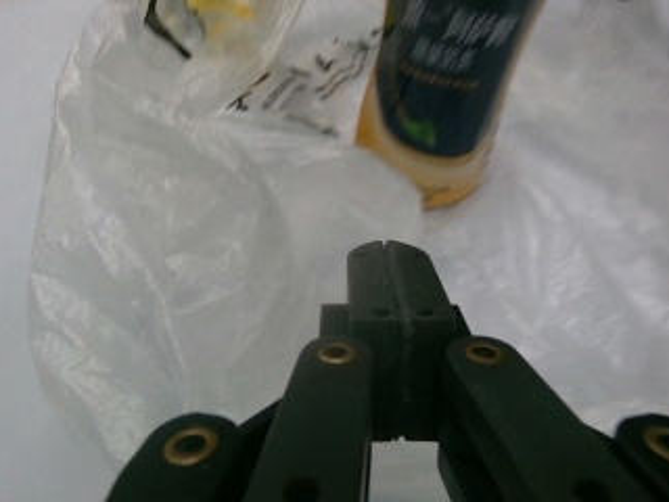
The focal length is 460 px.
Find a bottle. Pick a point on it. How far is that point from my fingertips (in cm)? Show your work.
Where the fingertips would meet: at (379, 281), depth: about 11.4 cm
Bottle: at (446, 95), depth: about 16.1 cm
Forward = object depth - fingertip depth = 16.1 - 11.4 = 4.7 cm
Right of the fingertips: about 2.8 cm
Down from the fingertips: about -6.3 cm
Distance = sqrt(forward^2 + right^2 + down^2) = sqrt(4.7^2 + 2.8^2 + (-6.3)^2) = 8.3 cm
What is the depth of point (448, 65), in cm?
15.2
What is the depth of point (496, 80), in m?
0.159
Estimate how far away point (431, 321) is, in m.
0.081
